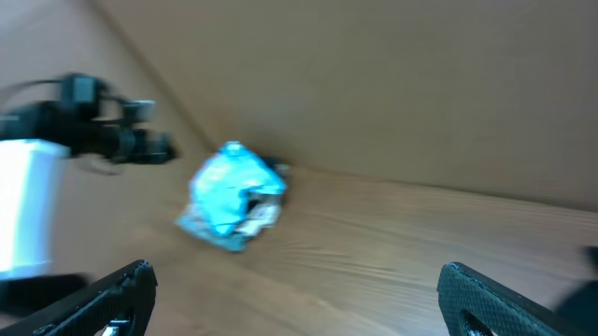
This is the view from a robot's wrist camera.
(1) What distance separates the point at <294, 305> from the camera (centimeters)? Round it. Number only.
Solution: 68
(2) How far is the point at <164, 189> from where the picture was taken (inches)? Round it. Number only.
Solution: 44
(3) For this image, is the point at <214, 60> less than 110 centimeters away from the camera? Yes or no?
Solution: Yes.
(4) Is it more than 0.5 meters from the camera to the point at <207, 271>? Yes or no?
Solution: Yes.
